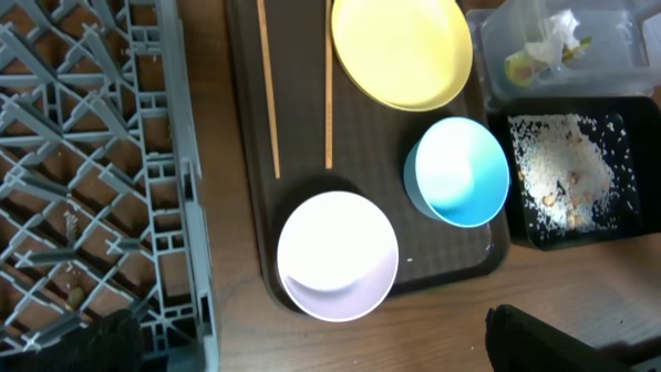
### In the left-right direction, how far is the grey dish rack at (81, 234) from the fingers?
203 mm left

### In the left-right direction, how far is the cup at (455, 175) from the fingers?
175 mm right

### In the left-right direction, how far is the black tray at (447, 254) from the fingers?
161 mm right

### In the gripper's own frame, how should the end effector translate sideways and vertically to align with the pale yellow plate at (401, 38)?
111 mm right, then 57 mm up

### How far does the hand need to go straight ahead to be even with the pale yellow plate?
406 mm

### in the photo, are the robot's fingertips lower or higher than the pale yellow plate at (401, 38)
Lower

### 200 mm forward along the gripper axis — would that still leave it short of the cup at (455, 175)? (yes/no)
Yes

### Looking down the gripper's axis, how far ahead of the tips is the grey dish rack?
201 mm

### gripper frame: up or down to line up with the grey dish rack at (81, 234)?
Down

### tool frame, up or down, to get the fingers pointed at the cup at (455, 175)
Down

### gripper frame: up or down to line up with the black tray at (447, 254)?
Down

